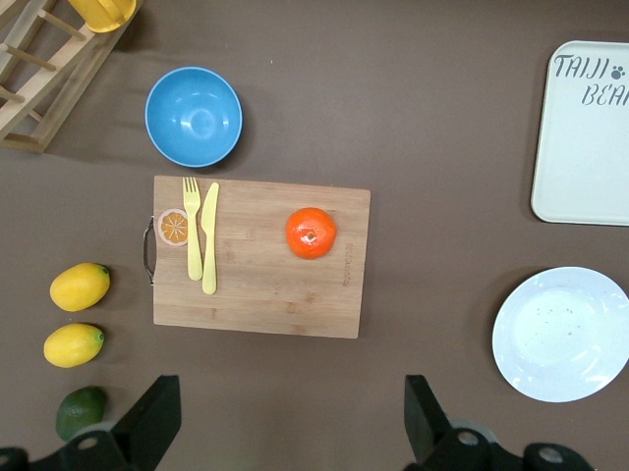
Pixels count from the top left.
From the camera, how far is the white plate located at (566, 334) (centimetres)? 61.8 centimetres
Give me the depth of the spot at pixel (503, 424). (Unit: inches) 25.4 inches
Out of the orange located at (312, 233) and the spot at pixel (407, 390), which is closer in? The spot at pixel (407, 390)
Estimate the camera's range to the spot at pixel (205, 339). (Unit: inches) 24.6 inches
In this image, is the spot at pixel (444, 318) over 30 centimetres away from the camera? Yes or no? Yes
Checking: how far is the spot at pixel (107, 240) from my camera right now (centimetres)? 60.5 centimetres
